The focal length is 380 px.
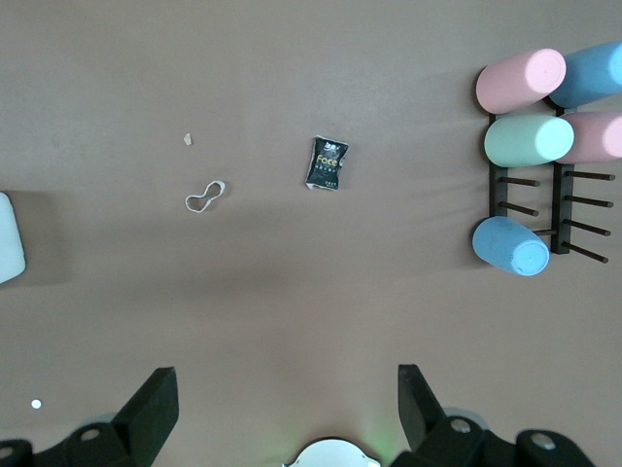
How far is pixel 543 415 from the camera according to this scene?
713mm

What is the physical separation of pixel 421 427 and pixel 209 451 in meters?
0.741

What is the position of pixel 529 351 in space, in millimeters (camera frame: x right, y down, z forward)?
(394, 213, 682)

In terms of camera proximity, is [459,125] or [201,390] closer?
[459,125]

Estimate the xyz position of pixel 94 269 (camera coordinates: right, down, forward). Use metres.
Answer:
(-0.371, 0.059, 0.634)

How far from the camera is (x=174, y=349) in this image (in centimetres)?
67.0

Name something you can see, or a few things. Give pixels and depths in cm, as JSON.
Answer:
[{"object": "dark snack wrapper", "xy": [326, 162], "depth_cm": 59.4}]

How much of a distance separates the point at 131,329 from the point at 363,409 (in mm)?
448

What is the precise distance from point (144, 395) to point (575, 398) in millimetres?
842

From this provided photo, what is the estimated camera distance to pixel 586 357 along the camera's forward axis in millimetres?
686

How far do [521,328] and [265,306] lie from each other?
1.506 ft

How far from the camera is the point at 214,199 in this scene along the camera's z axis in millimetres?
610

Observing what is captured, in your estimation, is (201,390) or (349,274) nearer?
(349,274)

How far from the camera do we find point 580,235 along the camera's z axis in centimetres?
63.2

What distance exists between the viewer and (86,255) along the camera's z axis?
2.060ft

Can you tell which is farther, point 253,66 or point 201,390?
point 201,390

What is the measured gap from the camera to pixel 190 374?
0.681 m

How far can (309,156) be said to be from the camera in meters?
0.598
